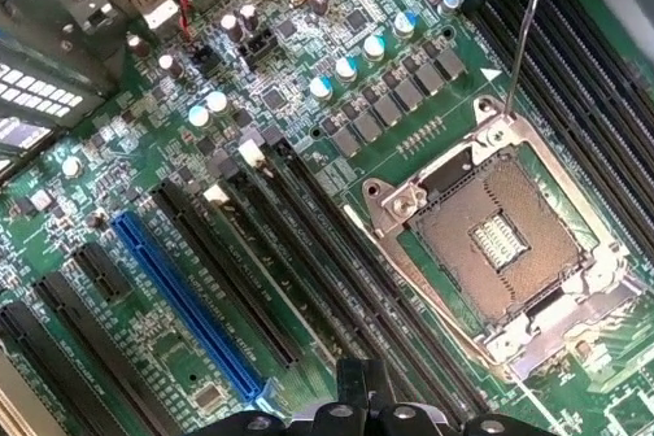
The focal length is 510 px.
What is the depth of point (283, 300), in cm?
21.0
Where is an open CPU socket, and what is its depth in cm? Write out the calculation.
Position in the image: (497, 231)
Edge pixels: (435, 160), (572, 337)
Apparent size = sqrt((572 - 435)^2 + (337 - 160)^2) = 224 px
Physical size: about 8.9 cm
Distance = focal length * physical size / apparent size = 510 * 8.9 / 224 = 20.3 cm
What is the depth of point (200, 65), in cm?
19.4
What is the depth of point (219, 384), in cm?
21.3
